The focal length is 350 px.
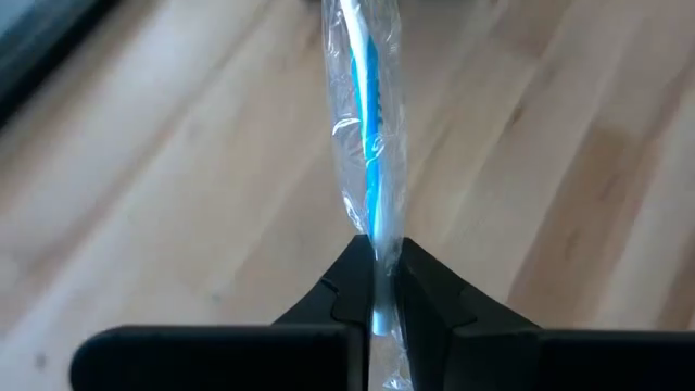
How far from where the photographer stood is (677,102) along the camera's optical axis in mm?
214

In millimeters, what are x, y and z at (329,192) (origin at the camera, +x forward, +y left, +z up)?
(206, 12, 4)

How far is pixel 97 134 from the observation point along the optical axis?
0.22 meters

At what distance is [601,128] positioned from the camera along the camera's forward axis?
0.21m

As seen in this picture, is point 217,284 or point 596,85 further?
point 596,85

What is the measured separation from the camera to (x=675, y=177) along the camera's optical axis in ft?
0.66

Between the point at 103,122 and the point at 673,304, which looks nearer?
the point at 673,304

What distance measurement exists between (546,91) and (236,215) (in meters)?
0.20

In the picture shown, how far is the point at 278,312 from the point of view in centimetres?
18.9

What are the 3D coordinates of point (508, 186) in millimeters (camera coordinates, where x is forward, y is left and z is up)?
(204, -92, 7)

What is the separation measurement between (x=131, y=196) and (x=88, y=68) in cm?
10.1

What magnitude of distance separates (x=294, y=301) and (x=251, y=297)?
0.079 feet

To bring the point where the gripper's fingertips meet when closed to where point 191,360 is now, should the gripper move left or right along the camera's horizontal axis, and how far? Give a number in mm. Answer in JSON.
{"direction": "left", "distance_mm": 26}

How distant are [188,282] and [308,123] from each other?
116 mm

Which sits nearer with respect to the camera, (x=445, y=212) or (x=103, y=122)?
(x=445, y=212)

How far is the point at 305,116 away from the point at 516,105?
13.1 cm

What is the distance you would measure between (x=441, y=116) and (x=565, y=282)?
0.383 feet

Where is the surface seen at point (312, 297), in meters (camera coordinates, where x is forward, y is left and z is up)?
(0.068, 0.007, -0.019)

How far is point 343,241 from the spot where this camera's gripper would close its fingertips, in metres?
0.09

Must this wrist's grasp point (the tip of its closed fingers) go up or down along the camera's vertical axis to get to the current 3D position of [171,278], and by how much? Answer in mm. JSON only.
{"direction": "down", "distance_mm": 25}

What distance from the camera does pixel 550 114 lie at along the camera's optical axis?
0.706 ft

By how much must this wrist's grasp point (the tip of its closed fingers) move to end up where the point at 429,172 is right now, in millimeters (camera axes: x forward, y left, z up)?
(98, -37, 35)

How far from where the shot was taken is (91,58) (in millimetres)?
237

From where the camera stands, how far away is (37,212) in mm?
209

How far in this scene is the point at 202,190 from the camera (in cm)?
20.9
